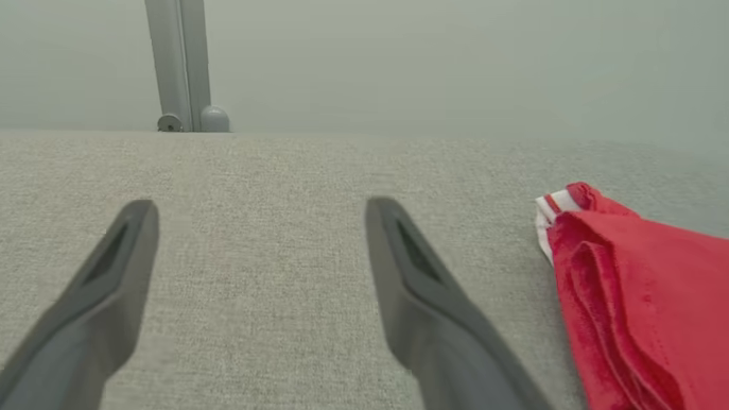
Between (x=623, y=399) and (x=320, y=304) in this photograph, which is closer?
(x=623, y=399)

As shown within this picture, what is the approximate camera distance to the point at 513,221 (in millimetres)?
332

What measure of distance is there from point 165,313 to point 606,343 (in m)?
0.18

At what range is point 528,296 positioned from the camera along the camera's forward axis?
0.28 meters

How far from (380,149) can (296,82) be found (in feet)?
1.08

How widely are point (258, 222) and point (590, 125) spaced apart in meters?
0.59

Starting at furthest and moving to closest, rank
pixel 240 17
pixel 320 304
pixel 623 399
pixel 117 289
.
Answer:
1. pixel 240 17
2. pixel 320 304
3. pixel 623 399
4. pixel 117 289

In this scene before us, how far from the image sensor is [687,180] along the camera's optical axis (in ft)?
1.34

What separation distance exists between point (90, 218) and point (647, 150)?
1.357 ft

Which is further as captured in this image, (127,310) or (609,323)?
(609,323)

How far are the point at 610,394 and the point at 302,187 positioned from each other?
0.19m

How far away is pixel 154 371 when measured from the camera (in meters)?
0.21

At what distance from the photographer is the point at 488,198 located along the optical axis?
1.150 ft

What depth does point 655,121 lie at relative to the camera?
763 millimetres

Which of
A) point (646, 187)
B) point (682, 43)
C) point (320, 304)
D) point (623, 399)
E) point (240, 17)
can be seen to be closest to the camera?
point (623, 399)

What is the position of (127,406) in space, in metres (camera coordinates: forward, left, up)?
(0.195, 0.091, -0.079)

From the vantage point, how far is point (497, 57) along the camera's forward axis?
2.276 feet

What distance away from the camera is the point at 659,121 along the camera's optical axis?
0.76 metres

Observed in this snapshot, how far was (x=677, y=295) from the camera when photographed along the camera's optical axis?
0.24m

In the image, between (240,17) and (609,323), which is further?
(240,17)

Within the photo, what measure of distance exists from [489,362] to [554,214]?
241mm

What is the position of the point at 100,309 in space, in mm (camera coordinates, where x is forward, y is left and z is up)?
(75, 40, -16)

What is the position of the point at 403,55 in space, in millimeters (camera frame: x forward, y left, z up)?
(681, -49, 188)
